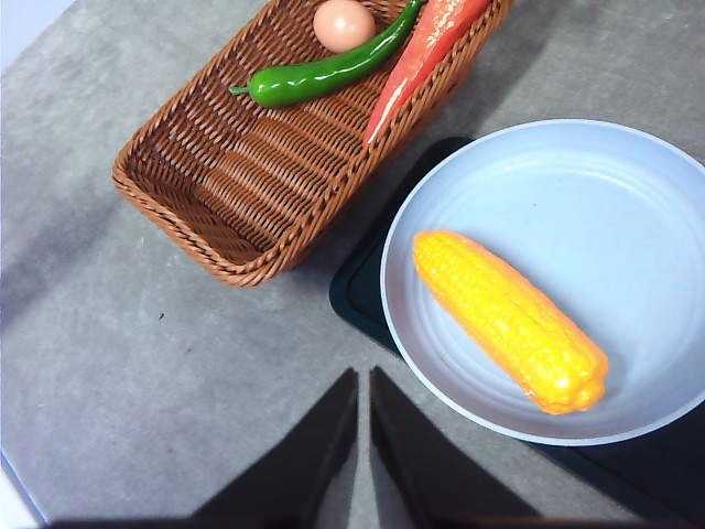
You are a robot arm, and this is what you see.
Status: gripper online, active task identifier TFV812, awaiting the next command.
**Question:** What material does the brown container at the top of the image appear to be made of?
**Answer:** Woven wicker or rattan-like material

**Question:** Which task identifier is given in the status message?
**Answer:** The active task identifier is TFV812.

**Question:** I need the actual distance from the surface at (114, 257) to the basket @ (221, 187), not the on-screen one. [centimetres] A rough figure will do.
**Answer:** 12 centimetres

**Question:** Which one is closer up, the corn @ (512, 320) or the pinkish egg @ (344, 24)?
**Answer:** the corn

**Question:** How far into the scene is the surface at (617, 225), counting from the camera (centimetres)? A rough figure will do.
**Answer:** 30 centimetres

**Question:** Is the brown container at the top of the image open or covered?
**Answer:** Open at the top

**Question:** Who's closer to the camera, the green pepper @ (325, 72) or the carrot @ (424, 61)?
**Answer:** the carrot

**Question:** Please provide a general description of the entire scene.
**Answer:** A brown woven basket holding a green pepper, a long red-orange item and an egg-like object rests on a grey surface. To its right, a pale blue plate carrying a yellow ear of corn sits on top of a dark, flat object. Two dark gripper fingers are visible at the bottom edge of the image.

